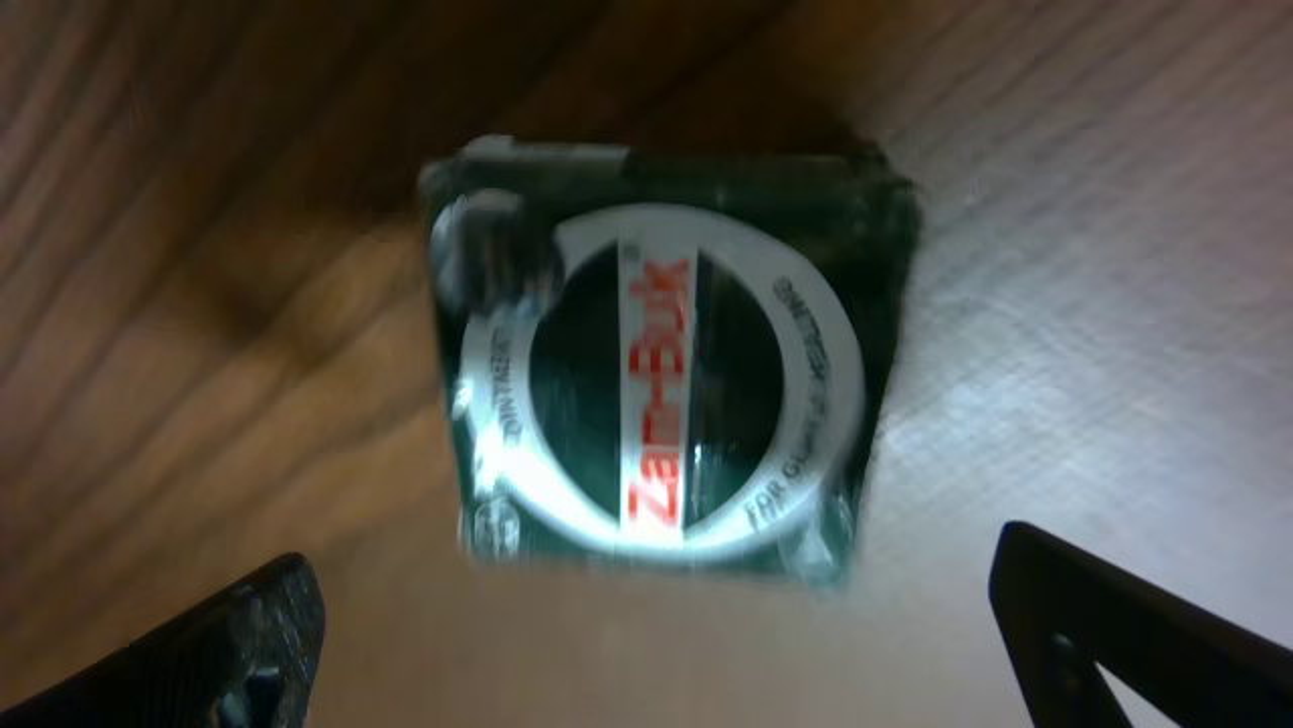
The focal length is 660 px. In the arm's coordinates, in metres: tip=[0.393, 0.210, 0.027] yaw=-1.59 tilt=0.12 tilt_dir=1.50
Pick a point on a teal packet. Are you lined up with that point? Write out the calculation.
Teal packet: at (671, 286)
Going straight down, the gripper lands at: (647, 551)
Error right in the image ≈ 0.003 m
Error up in the image ≈ 0.045 m
Image right, in the arm's axes = (cos(yaw), sin(yaw)) = (cos(-1.59), sin(-1.59)) = (-0.019, -1.000)
Image up, in the arm's axes = (-sin(yaw), cos(yaw)) = (1.000, -0.019)
Move = error right * image right + error up * image up = 0.003 * (-0.019, -1.000) + 0.045 * (1.000, -0.019) = (0.045, -0.004) m
Goal = tip + move = (0.393, 0.210) + (0.045, -0.004) = (0.438, 0.206) m
Length of the move = sqrt(0.045^2 + (-0.004)^2) = 0.045 m
Lined up (within 0.02 m)? 0.045 >= 0.02, so no
